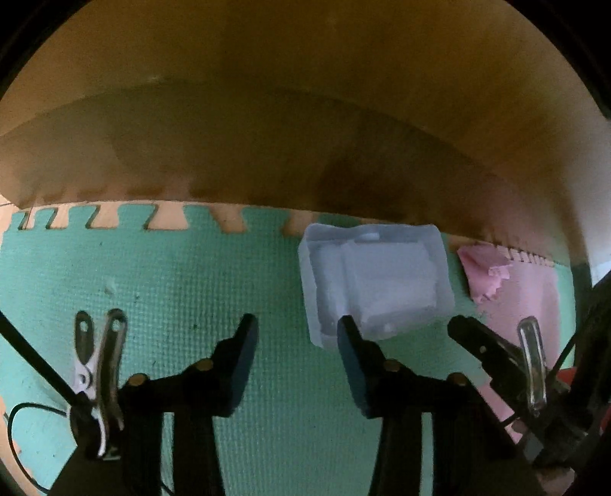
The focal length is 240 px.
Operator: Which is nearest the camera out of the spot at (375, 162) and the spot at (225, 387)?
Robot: spot at (225, 387)
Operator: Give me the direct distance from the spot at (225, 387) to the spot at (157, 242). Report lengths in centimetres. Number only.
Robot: 11.0
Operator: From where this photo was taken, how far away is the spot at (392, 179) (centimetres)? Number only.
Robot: 12.2
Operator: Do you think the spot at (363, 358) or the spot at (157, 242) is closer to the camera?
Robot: spot at (363, 358)
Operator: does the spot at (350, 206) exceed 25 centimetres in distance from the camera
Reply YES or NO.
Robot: NO
